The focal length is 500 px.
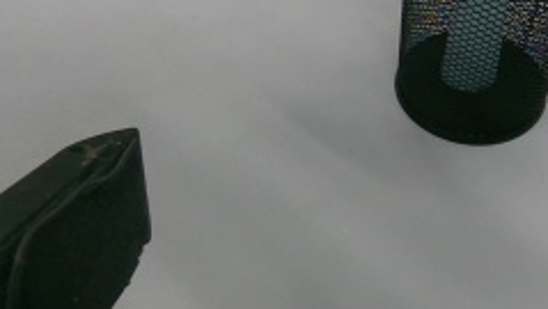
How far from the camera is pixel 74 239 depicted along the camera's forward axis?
0.225 feet

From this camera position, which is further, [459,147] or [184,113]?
[184,113]

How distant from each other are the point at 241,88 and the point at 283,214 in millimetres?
87

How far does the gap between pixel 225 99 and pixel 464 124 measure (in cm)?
13.3

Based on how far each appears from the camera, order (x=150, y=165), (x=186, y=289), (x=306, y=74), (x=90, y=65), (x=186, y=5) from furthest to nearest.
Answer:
(x=186, y=5), (x=90, y=65), (x=306, y=74), (x=150, y=165), (x=186, y=289)

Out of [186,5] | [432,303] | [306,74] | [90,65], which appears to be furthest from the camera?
[186,5]

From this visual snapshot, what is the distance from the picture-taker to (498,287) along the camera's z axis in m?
0.205

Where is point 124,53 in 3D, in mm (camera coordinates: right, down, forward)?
(-92, -64, 324)

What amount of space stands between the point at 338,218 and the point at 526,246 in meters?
0.086

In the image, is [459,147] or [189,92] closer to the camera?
[459,147]

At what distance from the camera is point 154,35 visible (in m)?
0.331

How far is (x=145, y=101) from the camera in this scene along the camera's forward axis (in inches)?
11.69

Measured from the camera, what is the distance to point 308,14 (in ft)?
1.062

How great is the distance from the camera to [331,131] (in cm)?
26.6

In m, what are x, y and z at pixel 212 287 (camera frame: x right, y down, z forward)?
(-0.026, 0.057, 0.226)

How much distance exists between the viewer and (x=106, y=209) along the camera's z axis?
2.97 inches

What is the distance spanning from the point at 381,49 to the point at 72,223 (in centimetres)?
25.6

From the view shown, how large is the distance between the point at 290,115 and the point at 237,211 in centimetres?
6.3

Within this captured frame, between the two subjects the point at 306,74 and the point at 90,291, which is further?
the point at 306,74

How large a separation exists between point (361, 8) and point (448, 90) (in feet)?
0.388

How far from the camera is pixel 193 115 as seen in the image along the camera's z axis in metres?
0.286

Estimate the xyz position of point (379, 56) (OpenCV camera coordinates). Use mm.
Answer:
(64, -60, 293)

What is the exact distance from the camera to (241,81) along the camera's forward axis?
0.973 feet
